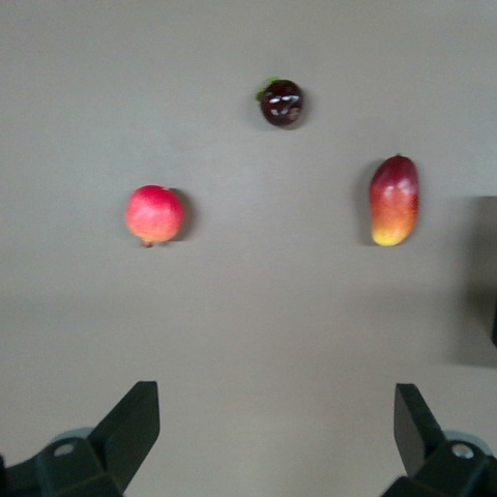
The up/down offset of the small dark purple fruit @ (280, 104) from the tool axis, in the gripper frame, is 23cm up.
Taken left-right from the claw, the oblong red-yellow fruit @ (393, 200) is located 13cm right.
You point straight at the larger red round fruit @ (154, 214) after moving 19cm left and 8cm up.
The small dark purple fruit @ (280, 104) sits 45cm from the gripper's fingertips.
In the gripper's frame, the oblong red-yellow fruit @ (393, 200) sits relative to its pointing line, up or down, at 10cm up.
